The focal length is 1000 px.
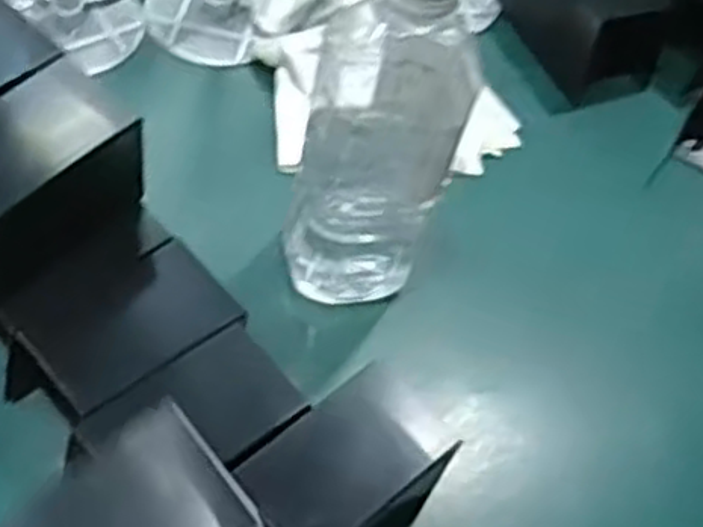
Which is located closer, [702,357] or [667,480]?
[667,480]

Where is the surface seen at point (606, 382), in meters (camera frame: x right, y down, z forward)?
(0.132, 0.064, 0.546)

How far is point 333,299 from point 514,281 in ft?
0.35

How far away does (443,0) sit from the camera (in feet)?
1.39

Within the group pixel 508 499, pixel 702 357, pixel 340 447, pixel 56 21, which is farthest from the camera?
pixel 56 21

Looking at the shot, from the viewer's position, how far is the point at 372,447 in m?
0.44

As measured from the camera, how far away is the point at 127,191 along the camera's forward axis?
1.565ft

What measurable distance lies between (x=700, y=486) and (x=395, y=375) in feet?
0.51

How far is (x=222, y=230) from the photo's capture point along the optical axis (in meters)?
0.56

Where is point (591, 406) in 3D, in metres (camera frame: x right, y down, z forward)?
(0.122, 0.075, 0.536)

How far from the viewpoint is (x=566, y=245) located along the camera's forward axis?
0.61 m

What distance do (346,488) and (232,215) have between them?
20.3 cm

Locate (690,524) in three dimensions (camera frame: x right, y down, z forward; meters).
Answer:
(0.158, 0.124, 0.490)

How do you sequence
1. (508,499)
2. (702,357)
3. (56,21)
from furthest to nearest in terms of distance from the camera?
(56,21)
(702,357)
(508,499)

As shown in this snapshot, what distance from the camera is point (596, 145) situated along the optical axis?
65.4cm

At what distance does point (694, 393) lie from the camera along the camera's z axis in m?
0.54

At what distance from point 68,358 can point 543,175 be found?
322mm

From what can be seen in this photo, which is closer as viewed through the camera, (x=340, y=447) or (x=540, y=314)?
(x=340, y=447)

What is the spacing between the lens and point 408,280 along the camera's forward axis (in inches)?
22.39

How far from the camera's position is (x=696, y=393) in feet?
1.78

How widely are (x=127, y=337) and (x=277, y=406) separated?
7.8cm

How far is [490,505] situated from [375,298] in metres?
0.13
